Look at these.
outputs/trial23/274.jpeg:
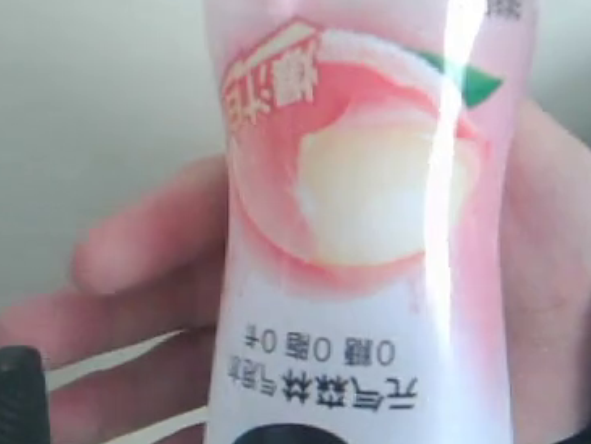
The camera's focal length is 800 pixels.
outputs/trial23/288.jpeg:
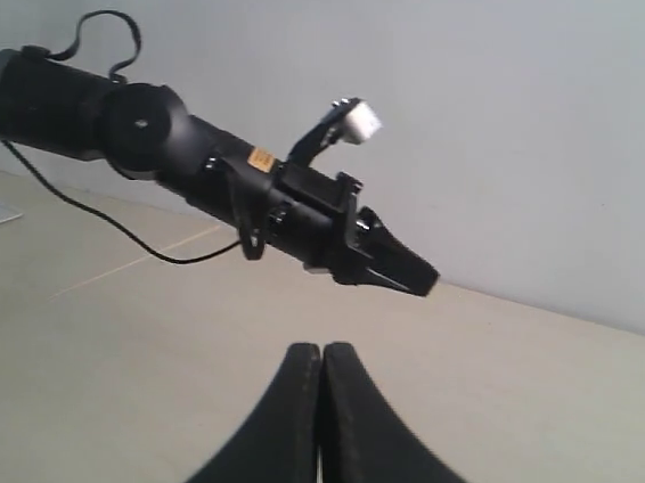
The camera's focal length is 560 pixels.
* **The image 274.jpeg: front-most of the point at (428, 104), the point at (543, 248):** the point at (428, 104)
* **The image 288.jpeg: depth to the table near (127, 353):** 777 millimeters
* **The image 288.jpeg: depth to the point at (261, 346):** 762 millimeters
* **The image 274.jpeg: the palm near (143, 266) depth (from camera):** 165 millimeters
